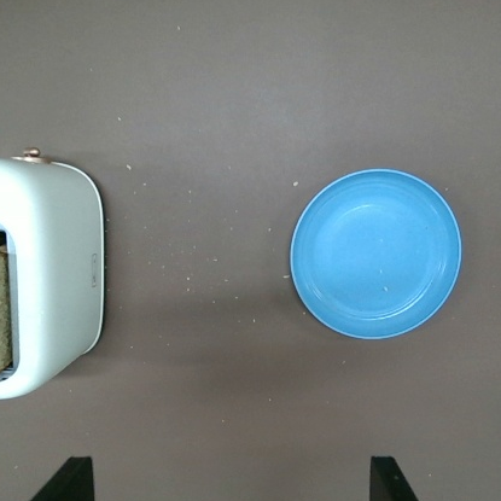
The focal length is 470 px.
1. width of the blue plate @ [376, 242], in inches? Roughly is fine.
8 inches
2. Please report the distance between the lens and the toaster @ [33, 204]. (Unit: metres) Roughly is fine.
0.41 metres
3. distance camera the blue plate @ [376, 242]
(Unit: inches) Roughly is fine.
22 inches
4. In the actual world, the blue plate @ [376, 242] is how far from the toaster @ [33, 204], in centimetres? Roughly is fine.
37 centimetres
